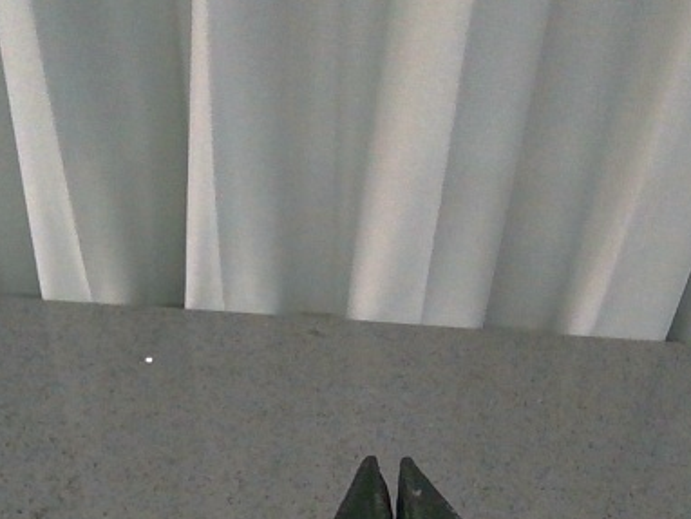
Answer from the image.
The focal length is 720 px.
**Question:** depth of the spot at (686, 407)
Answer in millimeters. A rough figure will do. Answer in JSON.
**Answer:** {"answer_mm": 574}

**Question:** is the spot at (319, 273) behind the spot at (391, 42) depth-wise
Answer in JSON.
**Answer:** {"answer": true}

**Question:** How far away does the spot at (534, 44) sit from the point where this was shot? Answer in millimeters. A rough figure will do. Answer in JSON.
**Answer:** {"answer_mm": 543}

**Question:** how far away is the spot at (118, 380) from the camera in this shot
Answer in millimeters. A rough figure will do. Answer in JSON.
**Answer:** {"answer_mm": 554}

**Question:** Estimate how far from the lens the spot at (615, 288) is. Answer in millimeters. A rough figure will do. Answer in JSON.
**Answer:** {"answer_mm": 631}

